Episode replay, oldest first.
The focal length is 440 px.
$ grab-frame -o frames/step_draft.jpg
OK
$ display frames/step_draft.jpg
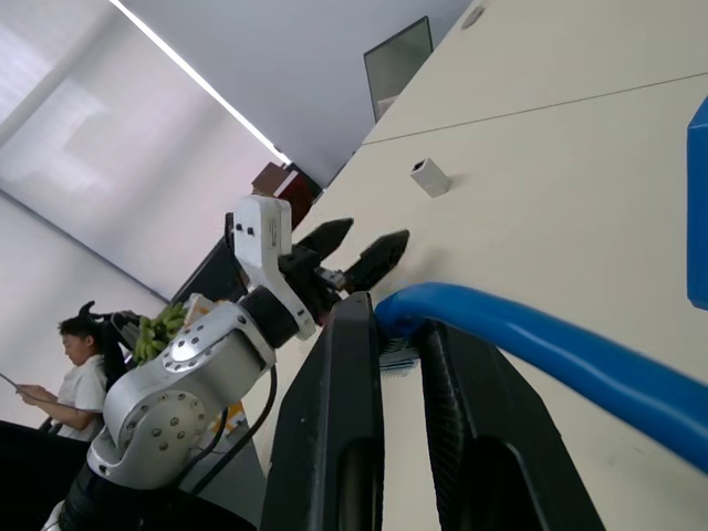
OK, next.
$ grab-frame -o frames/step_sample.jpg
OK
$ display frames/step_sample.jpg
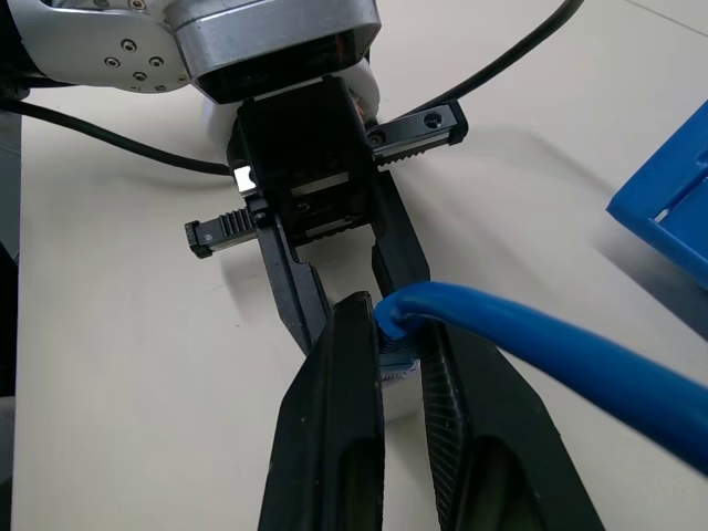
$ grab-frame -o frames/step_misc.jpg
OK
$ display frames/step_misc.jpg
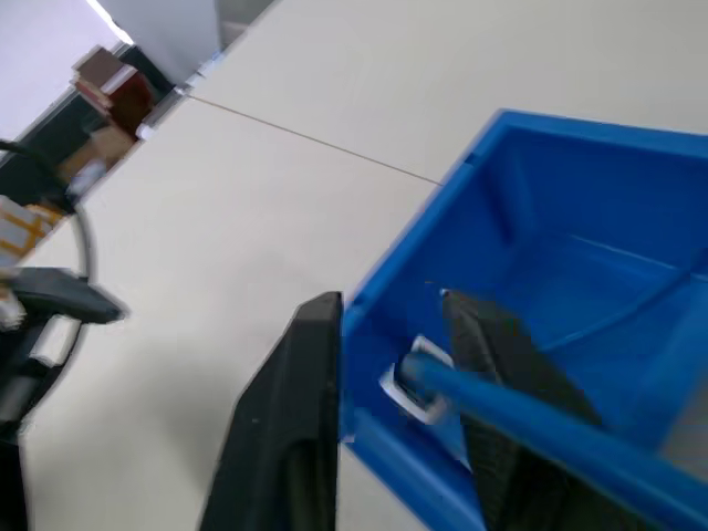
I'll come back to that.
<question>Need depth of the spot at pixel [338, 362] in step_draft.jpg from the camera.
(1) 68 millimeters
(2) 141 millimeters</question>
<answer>1</answer>
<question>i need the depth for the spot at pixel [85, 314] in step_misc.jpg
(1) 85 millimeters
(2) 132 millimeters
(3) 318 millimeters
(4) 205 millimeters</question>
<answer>4</answer>
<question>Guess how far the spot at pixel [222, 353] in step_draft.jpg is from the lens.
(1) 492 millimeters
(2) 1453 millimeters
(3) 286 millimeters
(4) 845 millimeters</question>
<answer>3</answer>
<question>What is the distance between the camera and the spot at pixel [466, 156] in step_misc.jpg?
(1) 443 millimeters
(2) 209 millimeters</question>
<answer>2</answer>
